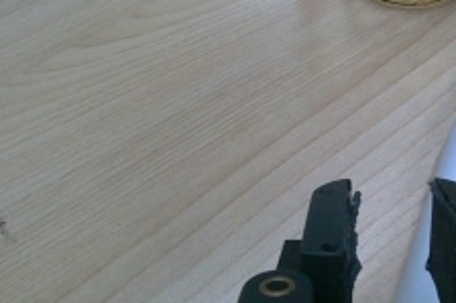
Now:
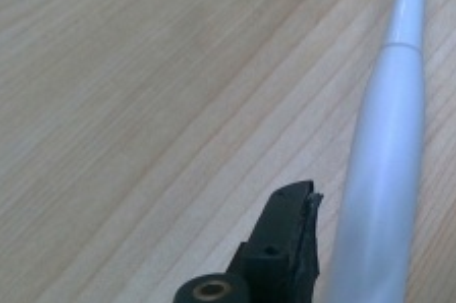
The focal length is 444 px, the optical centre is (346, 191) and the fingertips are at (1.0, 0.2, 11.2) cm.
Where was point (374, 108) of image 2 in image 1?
out of view
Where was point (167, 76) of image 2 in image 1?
[282, 87]
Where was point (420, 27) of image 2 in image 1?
out of view
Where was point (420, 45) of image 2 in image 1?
out of view
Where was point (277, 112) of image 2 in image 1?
[371, 132]
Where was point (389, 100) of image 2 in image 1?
out of view
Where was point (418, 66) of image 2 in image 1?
out of view
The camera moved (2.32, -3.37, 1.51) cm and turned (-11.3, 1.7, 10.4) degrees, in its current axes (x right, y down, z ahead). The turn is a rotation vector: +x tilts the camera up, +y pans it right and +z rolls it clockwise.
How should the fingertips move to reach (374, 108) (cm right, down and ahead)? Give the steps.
Match in image 1: out of view, so can't triangulate
Depth by eye: about 15.2 cm
Right of the camera = (x - centre x) * depth / focal length = (374 - 346) * 15.2 / 444 = 1.0 cm
Down from the camera = (y - centre y) * depth / focal length = (108 - 191) * 15.2 / 444 = -2.8 cm
From the fingertips = (right, down, depth) - fingertips = (1.0, -2.8, 15.2) - (1.0, 0.2, 11.2) = (0.0, -3.0, 4.0) cm
Between the fingers? no
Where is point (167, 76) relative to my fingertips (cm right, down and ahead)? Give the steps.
Match in image 1: (282, 87)
Lens distortion: small
Corrected for the turn = (282, 87) rotated by (11.3, -1.7, -10.4) degrees = (236, 4)
Shift in y = 4 - 76 = -72 px
Pixels from centre = 4 - 191 = -187 px
Depth = (focal length * move down - pixels from centre * move ahead) / shift = (444 * (-3.37) - (-187) * 1.51) / (-72) = (-1496.28 - (-282.37)) / (-72) = -1213.91 / (-72) = 16.9 cm
Right of the camera = (x - centre x) * depth / focal length = (167 - 346) * 16.9 / 444 = -6.8 cm
Down from the camera = (y - centre y) * depth / focal length = (76 - 191) * 16.9 / 444 = -4.4 cm
From the fingertips = (right, down, depth) - fingertips = (-6.8, -4.4, 16.9) - (1.0, 0.2, 11.2) = (-7.8, -4.6, 5.7) cm
Between the fingers? no
